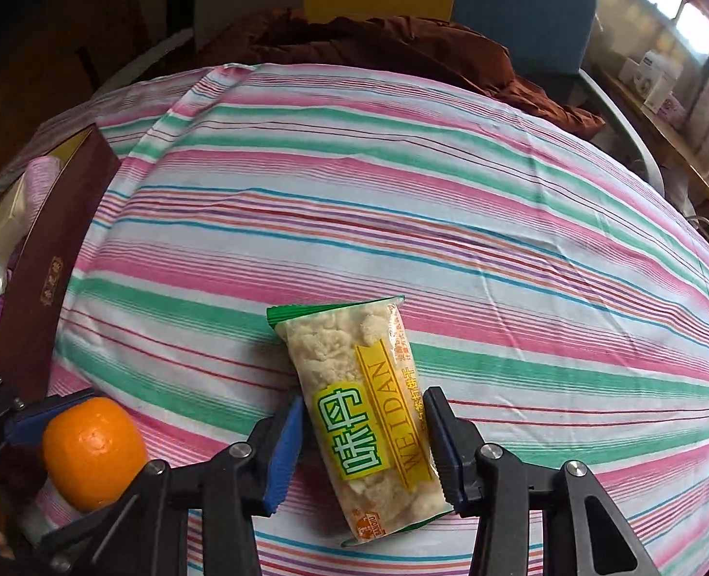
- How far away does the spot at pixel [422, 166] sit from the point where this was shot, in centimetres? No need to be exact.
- About 19 cm.
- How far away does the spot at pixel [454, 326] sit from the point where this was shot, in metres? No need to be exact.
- About 0.14 m.
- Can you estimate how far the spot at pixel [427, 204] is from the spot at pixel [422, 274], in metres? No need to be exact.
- About 0.05 m.
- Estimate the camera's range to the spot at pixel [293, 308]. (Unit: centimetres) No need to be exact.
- About 13 cm.
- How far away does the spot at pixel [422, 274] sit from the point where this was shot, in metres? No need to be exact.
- About 0.16 m.
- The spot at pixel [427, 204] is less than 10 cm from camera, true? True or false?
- False.
